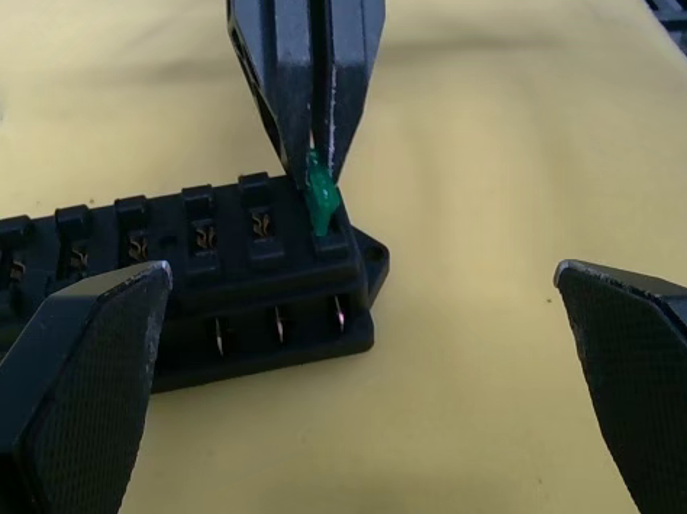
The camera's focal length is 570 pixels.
From where the picture was taken, the spot at (267, 22) is about twelve centimetres away.
The spot at (407, 388) lies at roughly fourteen centimetres from the camera.
The 3D distance between the spot at (25, 119) and the spot at (407, 388) comes to eighteen centimetres.
The z-distance from the camera to the spot at (439, 242) is seventeen centimetres.
The spot at (267, 22) lies at a distance from the spot at (439, 242) of about eight centimetres.
